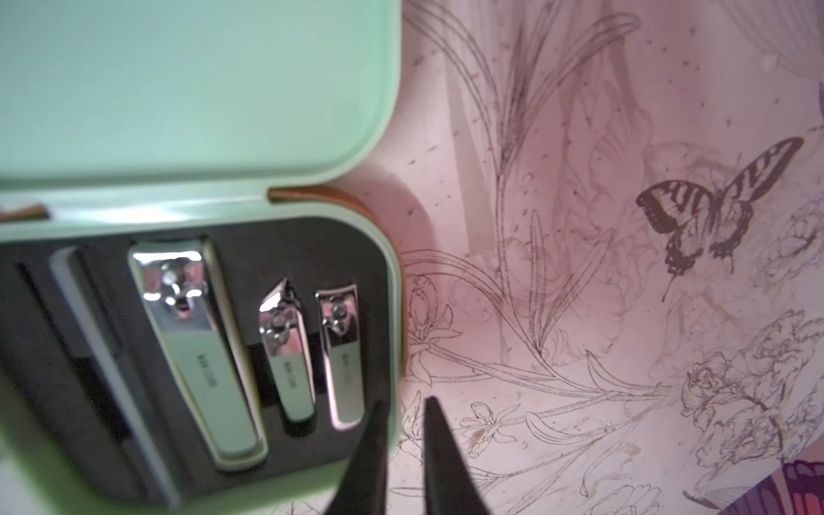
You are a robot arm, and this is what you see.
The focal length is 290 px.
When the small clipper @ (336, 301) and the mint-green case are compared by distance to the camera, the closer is the mint-green case.
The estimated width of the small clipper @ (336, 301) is 0.5 inches.
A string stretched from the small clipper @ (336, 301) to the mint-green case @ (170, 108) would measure 2.3 inches.
